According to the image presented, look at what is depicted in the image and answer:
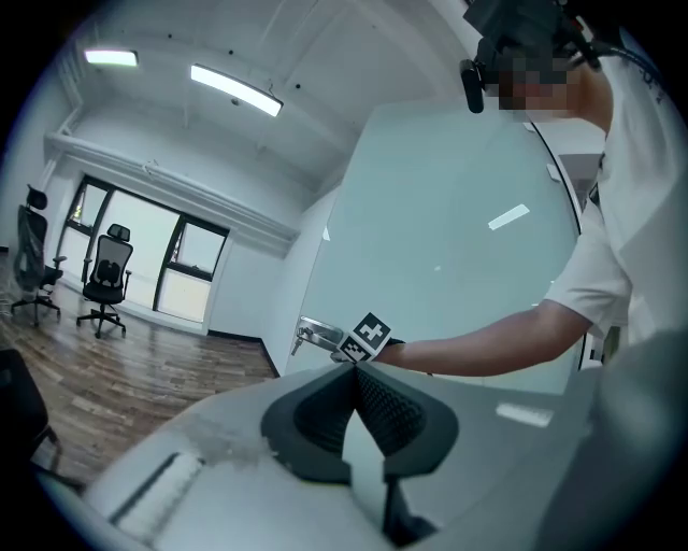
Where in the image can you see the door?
[452,257]

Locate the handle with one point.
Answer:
[318, 335]

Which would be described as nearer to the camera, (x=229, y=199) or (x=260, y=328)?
(x=229, y=199)

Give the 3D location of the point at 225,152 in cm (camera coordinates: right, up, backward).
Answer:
(-193.8, 198.6, -182.9)

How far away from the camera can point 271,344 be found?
2.088m

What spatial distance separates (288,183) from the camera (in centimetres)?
256.5

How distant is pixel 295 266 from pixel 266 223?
880 millimetres

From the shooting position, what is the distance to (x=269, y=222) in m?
2.235

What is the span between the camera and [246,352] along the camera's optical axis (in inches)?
79.48

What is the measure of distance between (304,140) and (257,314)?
9.506 feet

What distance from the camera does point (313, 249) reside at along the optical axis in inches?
72.07

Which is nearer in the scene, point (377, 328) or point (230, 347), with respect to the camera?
point (377, 328)

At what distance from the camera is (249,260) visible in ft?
7.867

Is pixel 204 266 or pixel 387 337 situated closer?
pixel 387 337

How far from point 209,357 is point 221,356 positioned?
0.178 m

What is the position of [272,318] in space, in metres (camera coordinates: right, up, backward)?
(-1.165, -0.633, -2.356)

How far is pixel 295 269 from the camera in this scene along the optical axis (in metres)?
2.133

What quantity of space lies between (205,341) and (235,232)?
1.692 m

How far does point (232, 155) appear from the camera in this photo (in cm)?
191.2
